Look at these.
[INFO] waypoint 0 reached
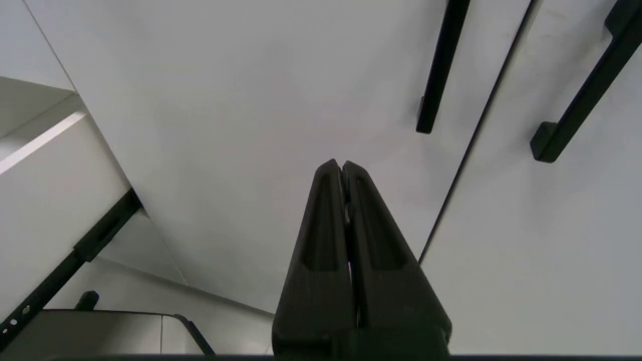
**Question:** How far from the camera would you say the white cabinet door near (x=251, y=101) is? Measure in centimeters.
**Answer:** Around 28.4 cm.

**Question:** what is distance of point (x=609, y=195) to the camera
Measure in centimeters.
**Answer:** 24.3 cm.

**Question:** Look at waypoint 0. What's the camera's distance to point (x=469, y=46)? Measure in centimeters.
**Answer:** The depth is 20.0 cm.

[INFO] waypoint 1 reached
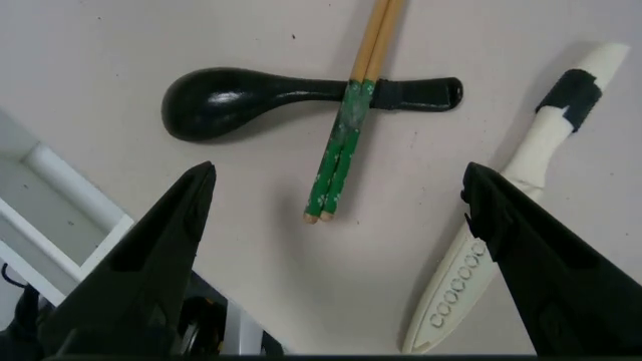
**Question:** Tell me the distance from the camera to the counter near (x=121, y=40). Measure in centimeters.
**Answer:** It's about 19.5 cm away.

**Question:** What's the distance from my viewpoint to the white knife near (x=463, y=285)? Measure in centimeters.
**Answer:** Estimated at 16.7 cm.

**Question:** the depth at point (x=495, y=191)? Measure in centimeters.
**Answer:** Close to 9.9 cm.

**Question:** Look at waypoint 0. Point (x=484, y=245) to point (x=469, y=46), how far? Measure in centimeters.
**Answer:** 20.0 cm or so.

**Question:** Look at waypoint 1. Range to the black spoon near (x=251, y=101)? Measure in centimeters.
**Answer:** Close to 16.8 cm.

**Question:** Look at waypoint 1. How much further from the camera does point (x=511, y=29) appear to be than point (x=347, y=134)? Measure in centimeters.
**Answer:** Approximately 2.6 cm.

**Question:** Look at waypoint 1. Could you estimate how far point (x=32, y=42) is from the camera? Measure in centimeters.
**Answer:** Around 19.5 cm.

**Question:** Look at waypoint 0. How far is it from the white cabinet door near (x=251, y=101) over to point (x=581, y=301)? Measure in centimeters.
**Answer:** Looks like 38.6 cm.

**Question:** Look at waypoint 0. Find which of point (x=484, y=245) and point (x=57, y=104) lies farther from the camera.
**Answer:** Point (x=57, y=104) sits farther back.

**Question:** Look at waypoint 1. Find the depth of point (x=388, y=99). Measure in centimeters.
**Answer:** It's 17.8 cm away.

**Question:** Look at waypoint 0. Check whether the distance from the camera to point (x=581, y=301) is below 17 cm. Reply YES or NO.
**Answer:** NO

